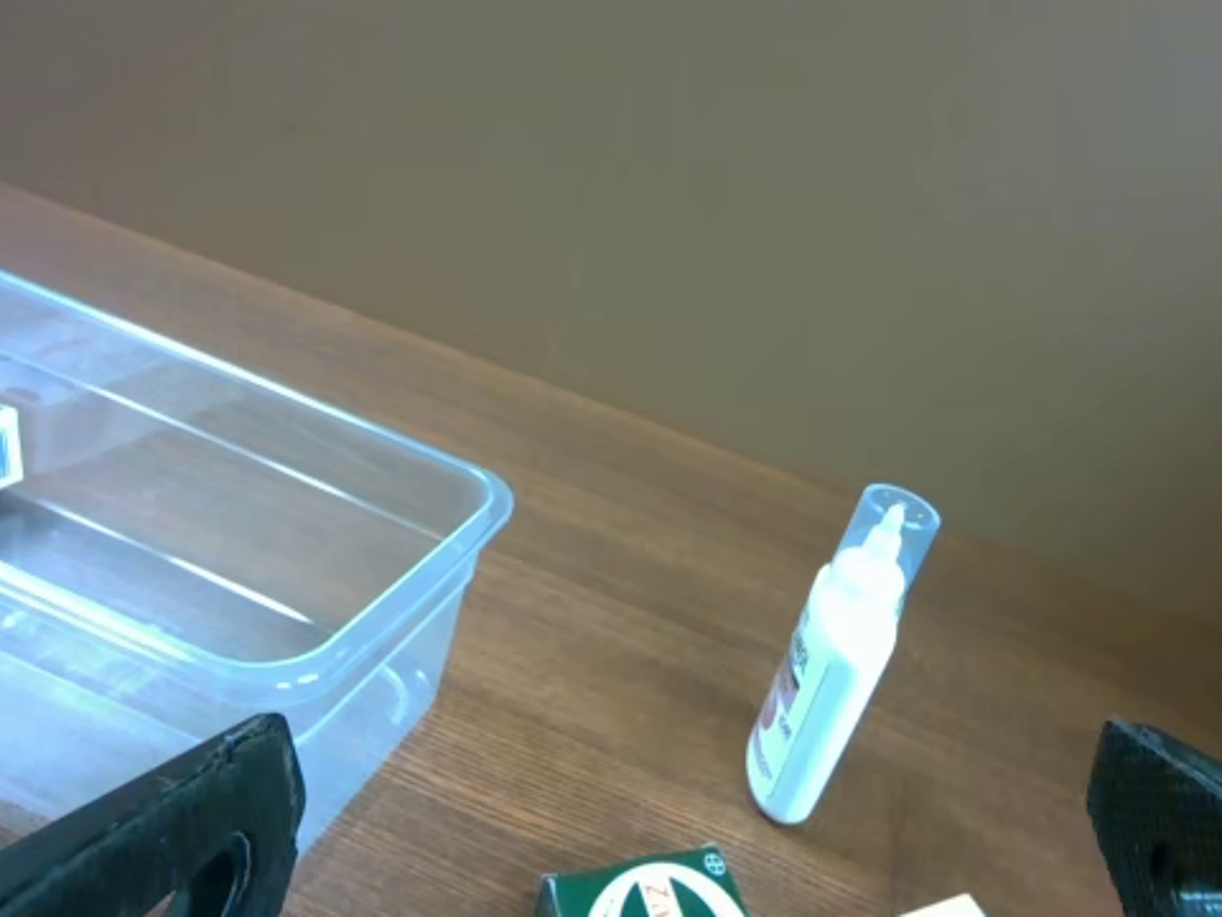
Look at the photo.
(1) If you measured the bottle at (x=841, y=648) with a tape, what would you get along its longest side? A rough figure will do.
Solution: 0.14 m
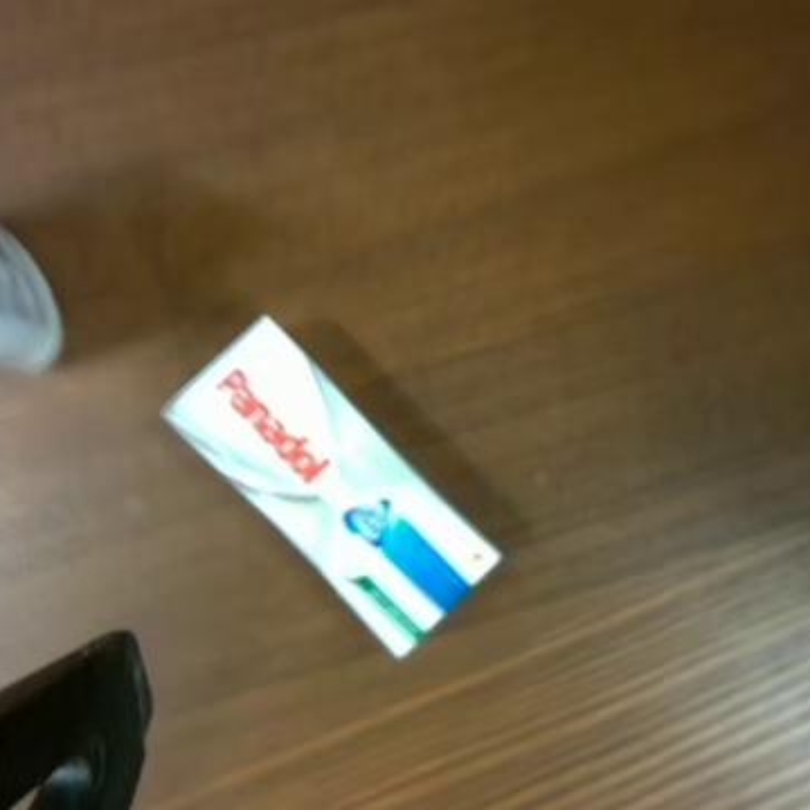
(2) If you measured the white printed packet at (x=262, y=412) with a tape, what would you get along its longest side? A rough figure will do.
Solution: 0.12 m
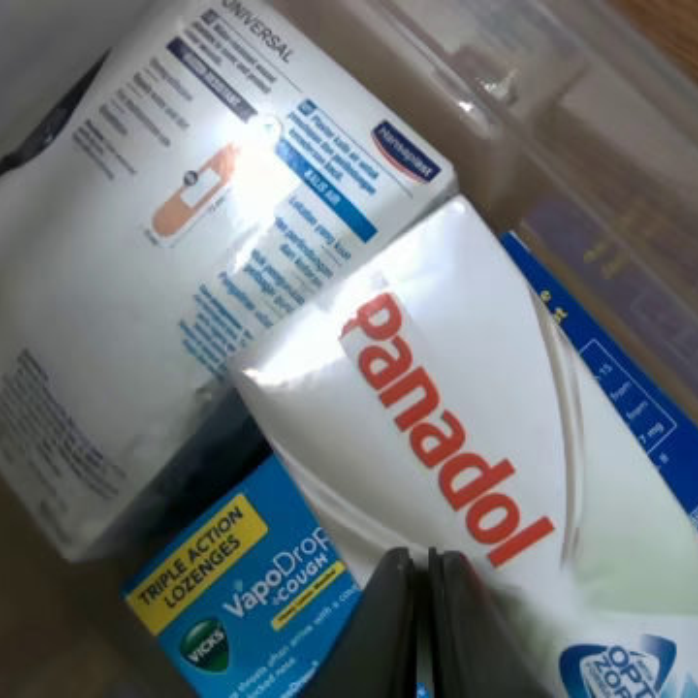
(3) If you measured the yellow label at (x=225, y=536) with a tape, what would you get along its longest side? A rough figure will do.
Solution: 0.03 m
